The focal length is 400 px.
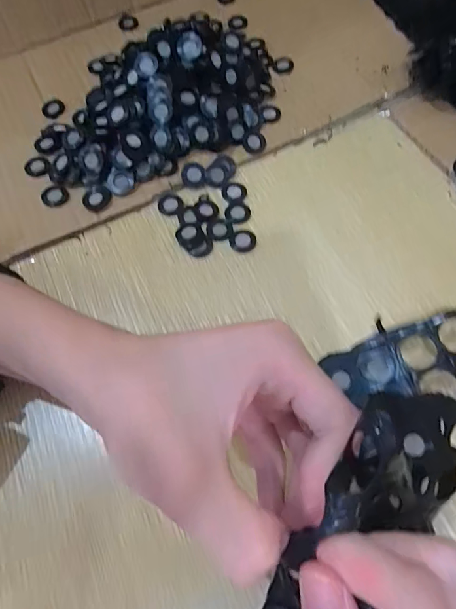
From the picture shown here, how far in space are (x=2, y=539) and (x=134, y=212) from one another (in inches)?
8.17

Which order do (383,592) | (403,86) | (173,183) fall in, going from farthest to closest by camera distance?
(403,86), (173,183), (383,592)

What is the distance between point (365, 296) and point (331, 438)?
13.3 centimetres

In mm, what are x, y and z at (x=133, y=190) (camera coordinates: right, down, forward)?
(-70, -86, 295)

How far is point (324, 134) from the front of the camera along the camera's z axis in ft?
1.055

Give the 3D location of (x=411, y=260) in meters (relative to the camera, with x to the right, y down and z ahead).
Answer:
(0.126, -0.031, 0.269)

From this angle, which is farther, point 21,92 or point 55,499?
point 21,92

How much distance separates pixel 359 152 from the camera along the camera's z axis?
0.315 m

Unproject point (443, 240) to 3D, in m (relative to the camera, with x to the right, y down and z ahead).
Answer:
(0.151, -0.045, 0.275)

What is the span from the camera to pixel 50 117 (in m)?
0.335

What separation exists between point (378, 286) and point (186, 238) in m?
0.133

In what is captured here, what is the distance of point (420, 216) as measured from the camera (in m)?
0.284

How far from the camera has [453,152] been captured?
30.3 centimetres

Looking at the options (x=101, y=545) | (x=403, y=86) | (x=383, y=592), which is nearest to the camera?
(x=383, y=592)

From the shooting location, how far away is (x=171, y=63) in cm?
30.3

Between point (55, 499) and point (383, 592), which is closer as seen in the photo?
point (383, 592)

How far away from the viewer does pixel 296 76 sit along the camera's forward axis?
1.126 ft

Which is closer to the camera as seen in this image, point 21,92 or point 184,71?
point 184,71

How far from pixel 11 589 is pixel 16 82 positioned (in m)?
0.378

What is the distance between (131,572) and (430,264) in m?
0.253

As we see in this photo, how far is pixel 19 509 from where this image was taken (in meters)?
0.218

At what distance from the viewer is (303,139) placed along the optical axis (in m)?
0.319
